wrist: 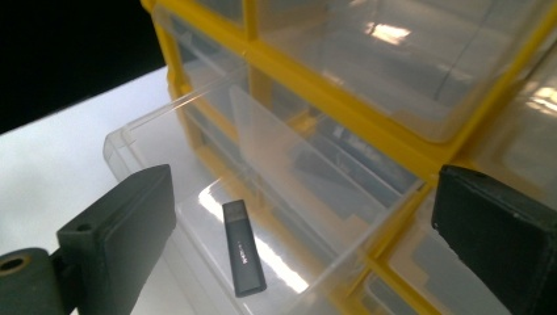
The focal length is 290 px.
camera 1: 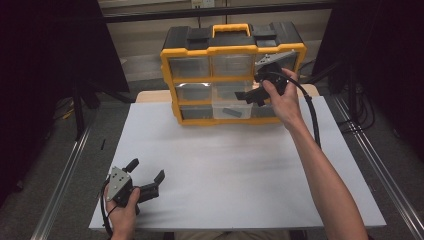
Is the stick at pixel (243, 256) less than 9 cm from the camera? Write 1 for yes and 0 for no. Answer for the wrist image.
0
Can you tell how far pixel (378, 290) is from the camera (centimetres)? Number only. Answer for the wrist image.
19.5
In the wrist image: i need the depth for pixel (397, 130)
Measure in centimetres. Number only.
12.1
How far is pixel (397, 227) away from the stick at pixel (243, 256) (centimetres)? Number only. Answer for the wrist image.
9.3
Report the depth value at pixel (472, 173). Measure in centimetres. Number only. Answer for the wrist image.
8.2
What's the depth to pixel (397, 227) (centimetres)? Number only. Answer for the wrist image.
14.8
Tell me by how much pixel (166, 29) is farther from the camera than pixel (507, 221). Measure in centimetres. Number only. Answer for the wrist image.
16.4
